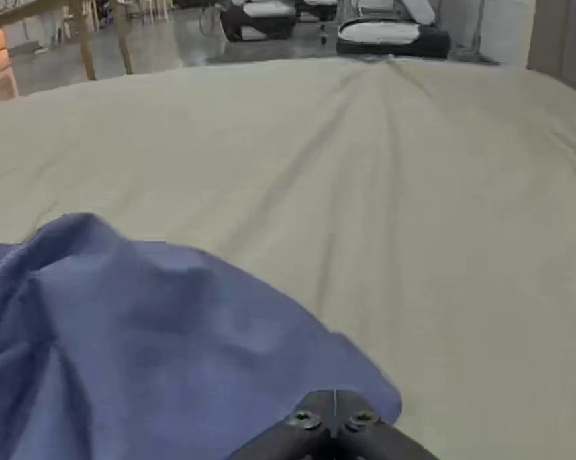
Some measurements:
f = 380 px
<question>i need the depth for point (568, 176)</question>
<answer>36.4 centimeters</answer>
<question>Length of the straight line joining point (266, 29) and point (256, 121)?</question>
<answer>317.9 centimeters</answer>
<question>Which of these is closer to the viewer: point (376, 277) or point (315, 127)?</question>
<answer>point (376, 277)</answer>
